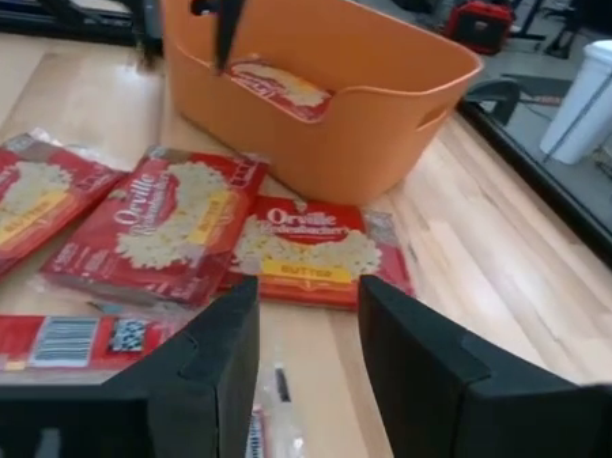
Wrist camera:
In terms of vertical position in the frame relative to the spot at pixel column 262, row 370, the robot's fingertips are further up.
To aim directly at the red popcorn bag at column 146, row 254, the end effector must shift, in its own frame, down.
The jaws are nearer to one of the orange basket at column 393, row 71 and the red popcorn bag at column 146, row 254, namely the red popcorn bag.
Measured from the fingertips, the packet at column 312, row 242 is 21.3 centimetres away.
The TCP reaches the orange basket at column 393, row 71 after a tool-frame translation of 11.5 centimetres to the right, 3.6 centimetres up and 38.6 centimetres forward.
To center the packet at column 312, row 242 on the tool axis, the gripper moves 1.8 centimetres to the right and 7.5 centimetres down.
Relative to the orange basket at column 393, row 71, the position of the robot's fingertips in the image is lower.
